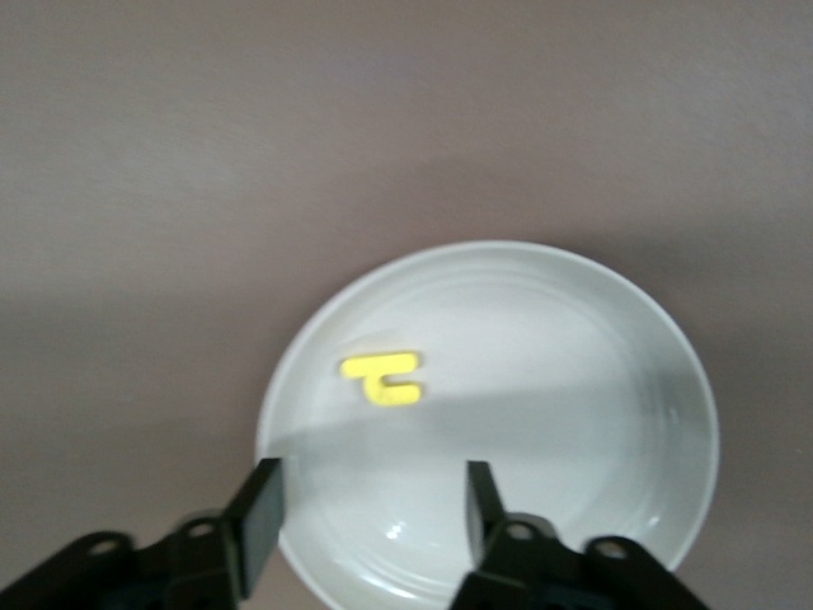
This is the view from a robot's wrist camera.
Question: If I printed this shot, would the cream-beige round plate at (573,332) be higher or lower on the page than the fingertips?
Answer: higher

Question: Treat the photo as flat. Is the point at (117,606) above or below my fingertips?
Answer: below

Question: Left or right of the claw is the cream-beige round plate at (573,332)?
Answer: right

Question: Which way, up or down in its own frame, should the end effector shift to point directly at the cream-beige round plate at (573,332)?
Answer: up

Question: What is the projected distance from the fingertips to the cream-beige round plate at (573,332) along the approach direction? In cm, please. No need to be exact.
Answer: 6 cm

